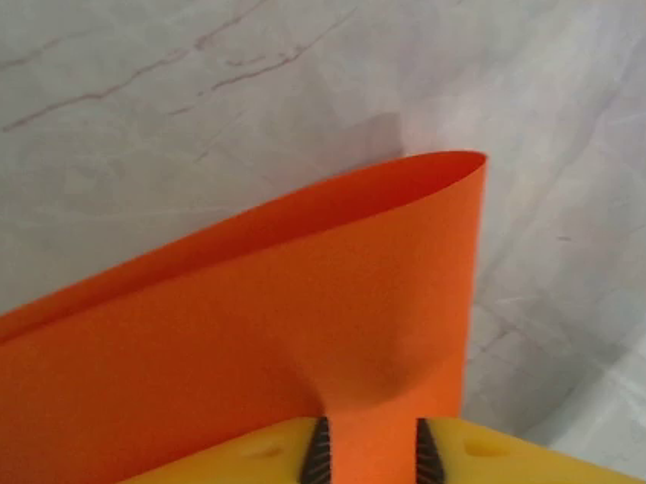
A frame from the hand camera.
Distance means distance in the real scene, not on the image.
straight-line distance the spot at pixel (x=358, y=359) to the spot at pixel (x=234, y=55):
0.049m
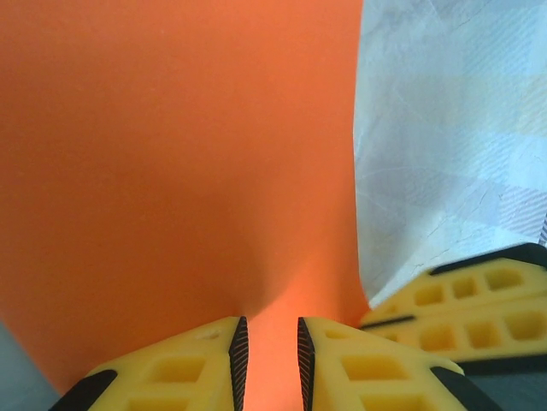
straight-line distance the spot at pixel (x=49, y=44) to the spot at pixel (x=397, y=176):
0.120m
